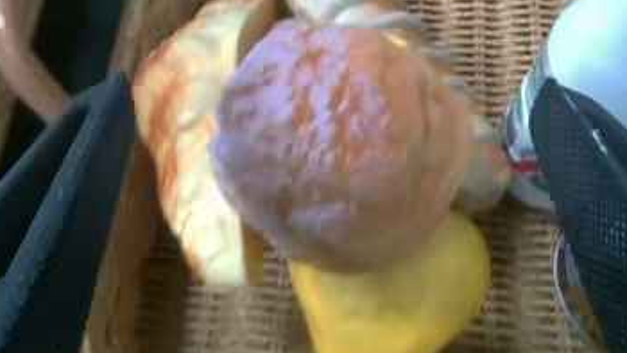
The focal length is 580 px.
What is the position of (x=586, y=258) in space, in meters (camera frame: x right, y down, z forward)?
(0.051, 0.015, 0.112)

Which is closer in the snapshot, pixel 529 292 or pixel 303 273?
pixel 303 273

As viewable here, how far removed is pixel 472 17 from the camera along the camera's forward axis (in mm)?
294

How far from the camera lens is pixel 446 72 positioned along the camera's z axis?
0.722ft

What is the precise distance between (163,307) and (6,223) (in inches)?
6.84

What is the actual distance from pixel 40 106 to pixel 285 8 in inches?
4.59

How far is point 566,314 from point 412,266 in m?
0.096

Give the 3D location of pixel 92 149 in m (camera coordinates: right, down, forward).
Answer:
(-0.041, -0.005, 0.105)

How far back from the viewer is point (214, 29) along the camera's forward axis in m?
0.208

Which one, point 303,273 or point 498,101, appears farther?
point 498,101

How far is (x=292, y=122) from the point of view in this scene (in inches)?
5.23

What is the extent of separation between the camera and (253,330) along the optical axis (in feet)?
0.829

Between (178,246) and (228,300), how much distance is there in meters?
0.033

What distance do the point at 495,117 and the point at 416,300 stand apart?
12.2cm

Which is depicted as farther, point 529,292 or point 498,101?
point 498,101

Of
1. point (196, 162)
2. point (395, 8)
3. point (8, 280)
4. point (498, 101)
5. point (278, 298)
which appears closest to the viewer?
point (8, 280)

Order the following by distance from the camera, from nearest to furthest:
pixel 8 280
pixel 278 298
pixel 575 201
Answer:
pixel 8 280
pixel 575 201
pixel 278 298

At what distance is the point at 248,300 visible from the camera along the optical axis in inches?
10.13

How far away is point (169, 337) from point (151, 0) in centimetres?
14.4

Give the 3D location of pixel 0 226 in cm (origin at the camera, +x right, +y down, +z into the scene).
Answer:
(-4.9, 0.8, 8.9)

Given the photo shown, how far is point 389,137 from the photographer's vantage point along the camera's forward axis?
0.432ft

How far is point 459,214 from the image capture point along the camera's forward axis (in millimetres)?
204

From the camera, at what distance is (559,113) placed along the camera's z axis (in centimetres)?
12.2
